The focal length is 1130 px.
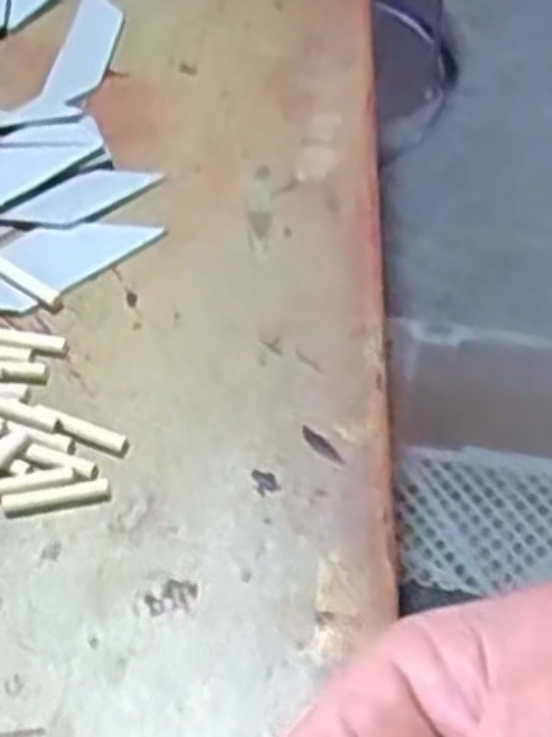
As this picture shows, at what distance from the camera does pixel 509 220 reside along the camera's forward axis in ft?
4.544

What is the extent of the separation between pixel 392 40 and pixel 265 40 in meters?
1.132

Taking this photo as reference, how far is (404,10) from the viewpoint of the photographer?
1.562 m

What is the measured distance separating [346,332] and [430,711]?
0.157 metres

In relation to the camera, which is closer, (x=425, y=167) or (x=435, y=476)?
(x=435, y=476)

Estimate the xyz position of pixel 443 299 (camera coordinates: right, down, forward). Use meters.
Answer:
(0.193, -0.079, 1.309)

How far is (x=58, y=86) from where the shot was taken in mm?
425

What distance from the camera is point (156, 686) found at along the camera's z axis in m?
0.295

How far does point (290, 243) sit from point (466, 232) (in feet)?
3.379

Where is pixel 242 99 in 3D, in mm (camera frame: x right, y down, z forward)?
(-13, -100, 414)

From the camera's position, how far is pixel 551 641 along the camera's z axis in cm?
20.8

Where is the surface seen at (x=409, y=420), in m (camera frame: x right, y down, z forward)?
(0.129, 0.050, 1.119)

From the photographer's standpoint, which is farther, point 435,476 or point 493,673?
point 435,476

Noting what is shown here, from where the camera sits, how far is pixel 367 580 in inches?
12.16

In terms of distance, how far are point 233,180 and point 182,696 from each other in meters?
0.179

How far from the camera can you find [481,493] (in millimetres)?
1076

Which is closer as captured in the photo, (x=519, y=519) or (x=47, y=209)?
(x=47, y=209)

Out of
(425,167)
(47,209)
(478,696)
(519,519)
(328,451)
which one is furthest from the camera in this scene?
(425,167)

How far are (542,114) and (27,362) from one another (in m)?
1.247

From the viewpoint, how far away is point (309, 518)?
0.320 m

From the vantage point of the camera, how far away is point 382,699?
0.714ft

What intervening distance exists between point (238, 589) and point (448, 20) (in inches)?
54.54

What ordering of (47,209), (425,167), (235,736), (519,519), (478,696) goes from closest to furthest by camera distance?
(478,696)
(235,736)
(47,209)
(519,519)
(425,167)
